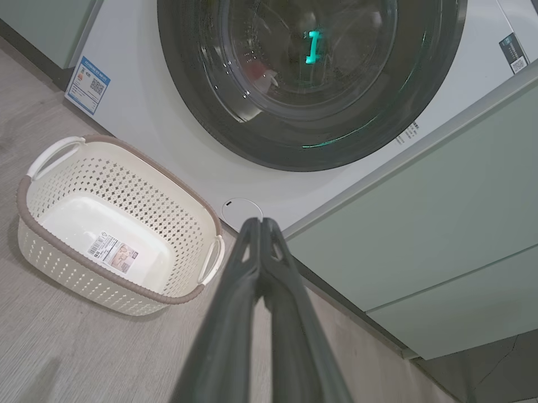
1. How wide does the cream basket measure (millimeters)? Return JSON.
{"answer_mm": 303}
